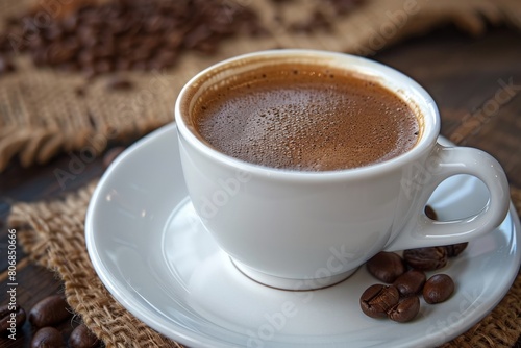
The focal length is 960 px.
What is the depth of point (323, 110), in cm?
29.7
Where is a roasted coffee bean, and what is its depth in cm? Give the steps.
Location: (426, 257)
Opposite edges: (403, 257), (446, 257)
Size in the image = 446 - 403 = 43 px
True size: about 1.3 cm
Distance = focal length * true size / size in the image = 960 * 1.3 / 43 = 29.0 cm
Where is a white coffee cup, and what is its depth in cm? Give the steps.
Location: (328, 200)
Opposite edges: (184, 178), (506, 197)
Size in the image = sqrt((506 - 184)^2 + (197 - 178)^2) = 323 px
True size: about 9.0 cm
Distance = focal length * true size / size in the image = 960 * 9.0 / 323 = 26.7 cm
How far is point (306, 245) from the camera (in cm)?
26.6
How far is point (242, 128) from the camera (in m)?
0.289
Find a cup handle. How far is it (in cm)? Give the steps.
Location: (466, 225)
Opposite edges: (391, 250), (494, 158)
Size in the image = sqrt((494 - 391)^2 + (250 - 158)^2) = 138 px
True size: about 3.9 cm
Distance = focal length * true size / size in the image = 960 * 3.9 / 138 = 27.1 cm
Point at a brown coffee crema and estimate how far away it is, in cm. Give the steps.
Location: (305, 118)
Opposite edges: (193, 112), (418, 126)
Size in the image = sqrt((418 - 193)^2 + (126 - 112)^2) = 225 px
True size: about 6.9 cm
Distance = focal length * true size / size in the image = 960 * 6.9 / 225 = 29.4 cm
